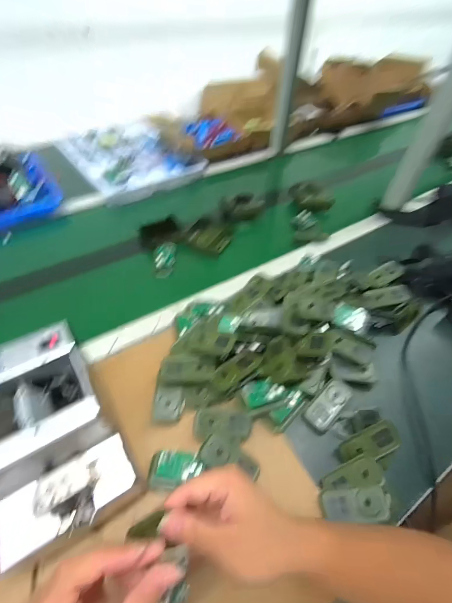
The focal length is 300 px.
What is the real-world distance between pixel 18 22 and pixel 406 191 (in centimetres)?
230.3

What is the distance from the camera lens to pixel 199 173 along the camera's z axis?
2.874ft

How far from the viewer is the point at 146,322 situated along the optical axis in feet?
1.746

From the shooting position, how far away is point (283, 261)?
0.627m

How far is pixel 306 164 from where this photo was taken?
3.590 feet

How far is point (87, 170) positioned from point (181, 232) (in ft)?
1.249

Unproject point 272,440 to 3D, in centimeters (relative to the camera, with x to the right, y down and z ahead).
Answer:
(6.5, 19.2, 41.0)

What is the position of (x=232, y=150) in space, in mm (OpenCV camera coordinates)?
(19, -465, 912)

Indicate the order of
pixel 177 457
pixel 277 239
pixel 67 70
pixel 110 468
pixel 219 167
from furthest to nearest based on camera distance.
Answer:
pixel 67 70, pixel 277 239, pixel 219 167, pixel 177 457, pixel 110 468

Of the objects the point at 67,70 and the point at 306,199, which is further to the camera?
the point at 67,70

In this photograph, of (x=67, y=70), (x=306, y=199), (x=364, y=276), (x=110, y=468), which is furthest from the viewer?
(x=67, y=70)

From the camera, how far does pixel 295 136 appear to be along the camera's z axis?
1.052 metres

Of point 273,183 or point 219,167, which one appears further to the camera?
point 273,183

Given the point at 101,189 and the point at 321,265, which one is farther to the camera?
the point at 101,189

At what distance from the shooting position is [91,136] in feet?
3.258

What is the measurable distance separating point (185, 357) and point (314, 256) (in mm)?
362

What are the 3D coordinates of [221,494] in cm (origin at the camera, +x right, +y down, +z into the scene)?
(-0.4, 17.2, 26.4)

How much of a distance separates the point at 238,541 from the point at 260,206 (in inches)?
26.10

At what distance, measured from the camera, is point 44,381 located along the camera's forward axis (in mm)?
341

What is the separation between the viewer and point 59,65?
1895mm

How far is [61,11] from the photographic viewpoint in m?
1.696

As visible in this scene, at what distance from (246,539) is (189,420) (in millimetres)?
181

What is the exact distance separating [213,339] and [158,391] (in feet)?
0.344
